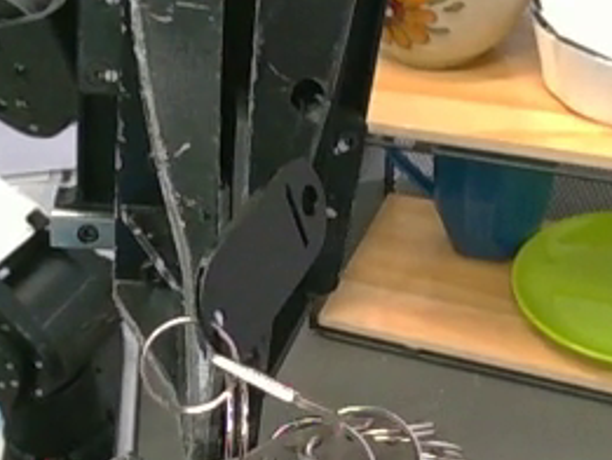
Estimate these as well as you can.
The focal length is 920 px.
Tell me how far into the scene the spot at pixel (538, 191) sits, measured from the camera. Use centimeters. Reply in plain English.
It's about 63.0 cm away.

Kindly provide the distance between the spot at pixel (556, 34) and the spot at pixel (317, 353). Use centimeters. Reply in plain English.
24.8 cm or so.

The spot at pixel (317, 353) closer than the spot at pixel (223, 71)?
No

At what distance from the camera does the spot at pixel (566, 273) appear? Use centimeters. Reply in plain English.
Looks like 62.8 cm.

